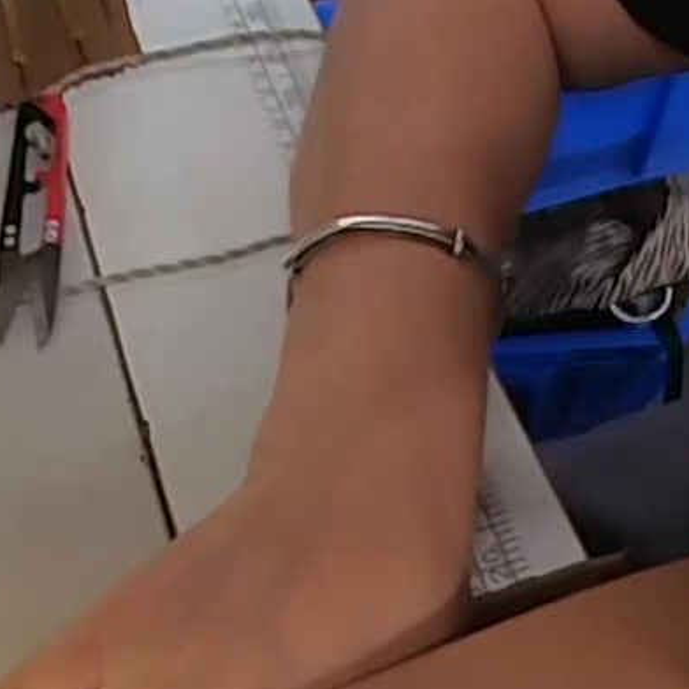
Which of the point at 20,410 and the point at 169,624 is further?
the point at 20,410

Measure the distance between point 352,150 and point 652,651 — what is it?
162 mm

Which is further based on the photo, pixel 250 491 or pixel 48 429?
pixel 48 429

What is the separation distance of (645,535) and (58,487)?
0.870 ft

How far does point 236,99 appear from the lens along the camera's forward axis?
40.2 centimetres

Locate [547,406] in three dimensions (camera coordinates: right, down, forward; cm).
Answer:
(18.1, 5.7, 91.0)

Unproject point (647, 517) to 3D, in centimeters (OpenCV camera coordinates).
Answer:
(13.8, 7.9, 45.8)

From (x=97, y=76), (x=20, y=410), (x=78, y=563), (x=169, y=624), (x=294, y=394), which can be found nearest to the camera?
(x=169, y=624)

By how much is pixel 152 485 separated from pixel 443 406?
0.333ft

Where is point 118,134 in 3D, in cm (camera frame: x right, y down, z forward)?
(-8.3, -7.6, 38.8)

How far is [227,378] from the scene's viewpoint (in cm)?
32.6

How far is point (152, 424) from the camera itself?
1.044 ft

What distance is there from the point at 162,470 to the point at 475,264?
0.371 feet

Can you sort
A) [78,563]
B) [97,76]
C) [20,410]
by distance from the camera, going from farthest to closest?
1. [97,76]
2. [20,410]
3. [78,563]

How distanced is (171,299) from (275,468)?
0.379 ft

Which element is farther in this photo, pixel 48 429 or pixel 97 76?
pixel 97 76

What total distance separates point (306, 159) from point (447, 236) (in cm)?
6.4

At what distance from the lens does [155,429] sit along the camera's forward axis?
317 mm

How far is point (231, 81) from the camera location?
1.335 feet

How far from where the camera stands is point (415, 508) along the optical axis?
0.779 feet

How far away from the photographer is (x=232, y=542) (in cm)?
23.7

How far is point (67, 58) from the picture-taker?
1.320 ft

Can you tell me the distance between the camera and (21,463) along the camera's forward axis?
0.311 metres
